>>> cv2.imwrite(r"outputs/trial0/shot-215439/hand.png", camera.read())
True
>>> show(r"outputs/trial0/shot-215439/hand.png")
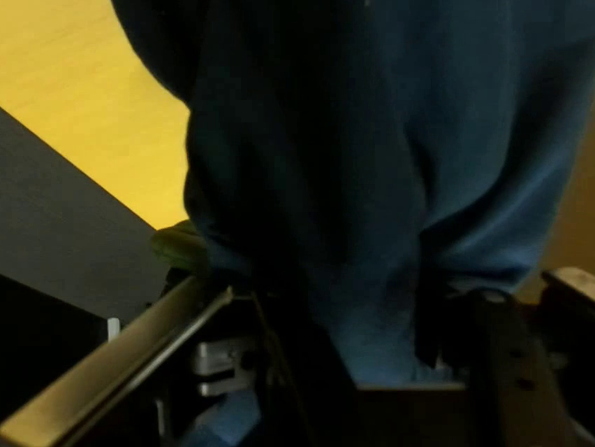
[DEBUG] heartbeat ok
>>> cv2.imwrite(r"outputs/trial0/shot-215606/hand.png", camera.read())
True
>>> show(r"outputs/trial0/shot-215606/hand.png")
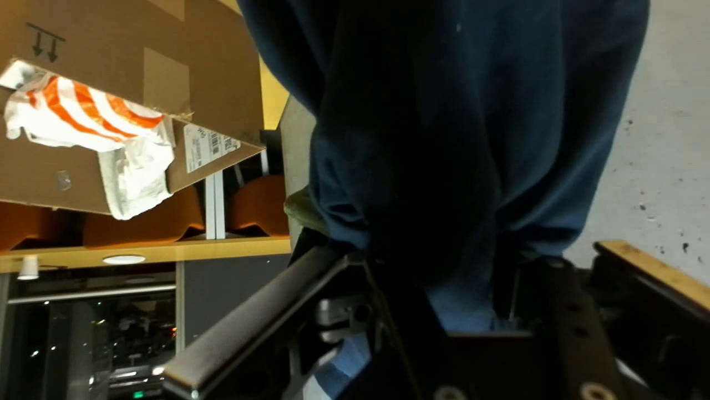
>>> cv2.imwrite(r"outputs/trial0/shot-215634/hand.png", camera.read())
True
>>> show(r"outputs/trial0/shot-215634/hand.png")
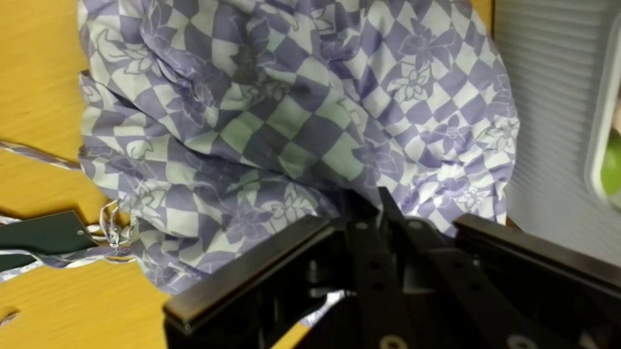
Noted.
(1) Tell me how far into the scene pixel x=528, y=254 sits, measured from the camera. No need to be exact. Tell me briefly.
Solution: Somewhere near 0.1 meters.
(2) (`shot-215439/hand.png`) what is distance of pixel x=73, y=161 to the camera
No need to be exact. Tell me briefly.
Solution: Looks like 0.5 meters.
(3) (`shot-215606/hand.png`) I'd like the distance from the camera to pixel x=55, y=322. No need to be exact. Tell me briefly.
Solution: Approximately 2.9 meters.
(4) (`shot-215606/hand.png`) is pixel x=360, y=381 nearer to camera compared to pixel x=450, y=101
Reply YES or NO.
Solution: YES
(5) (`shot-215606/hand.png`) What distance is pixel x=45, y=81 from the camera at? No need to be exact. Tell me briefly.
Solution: Approximately 0.6 meters.
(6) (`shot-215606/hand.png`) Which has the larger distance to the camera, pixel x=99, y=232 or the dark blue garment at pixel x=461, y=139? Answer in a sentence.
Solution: Pixel x=99, y=232 is the farther one.
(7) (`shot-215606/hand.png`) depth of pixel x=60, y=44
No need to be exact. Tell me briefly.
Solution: Roughly 0.4 meters from the viewpoint.
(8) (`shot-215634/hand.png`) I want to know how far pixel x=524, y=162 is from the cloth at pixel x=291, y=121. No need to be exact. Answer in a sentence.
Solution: It comes to 0.2 meters.
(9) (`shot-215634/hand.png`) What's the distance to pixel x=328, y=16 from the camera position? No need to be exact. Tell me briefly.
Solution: Maybe 0.2 meters.
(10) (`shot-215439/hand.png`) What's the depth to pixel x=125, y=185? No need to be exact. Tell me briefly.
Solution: 0.6 meters or so.
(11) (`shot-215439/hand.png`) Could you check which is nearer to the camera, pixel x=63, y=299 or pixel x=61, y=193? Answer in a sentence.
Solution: That would be pixel x=61, y=193.
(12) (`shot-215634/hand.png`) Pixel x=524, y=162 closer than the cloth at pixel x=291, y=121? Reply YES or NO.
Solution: NO
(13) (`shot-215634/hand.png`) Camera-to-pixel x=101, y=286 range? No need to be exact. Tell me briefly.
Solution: Around 0.3 meters.
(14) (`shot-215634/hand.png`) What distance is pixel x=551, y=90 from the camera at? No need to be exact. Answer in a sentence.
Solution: The camera is 0.2 meters from pixel x=551, y=90.
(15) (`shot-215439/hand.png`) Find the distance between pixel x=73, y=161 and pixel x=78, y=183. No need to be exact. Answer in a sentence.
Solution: I'd say 1.4 meters.
